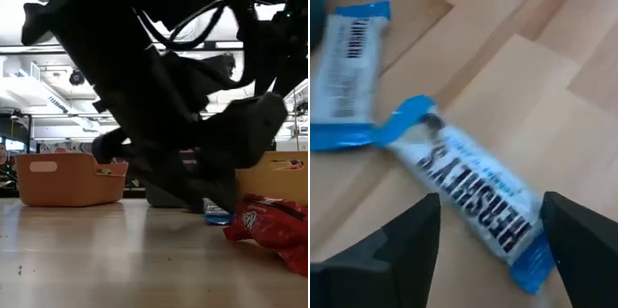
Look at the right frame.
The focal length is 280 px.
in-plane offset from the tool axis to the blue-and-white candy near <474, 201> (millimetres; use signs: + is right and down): [-8, -3]
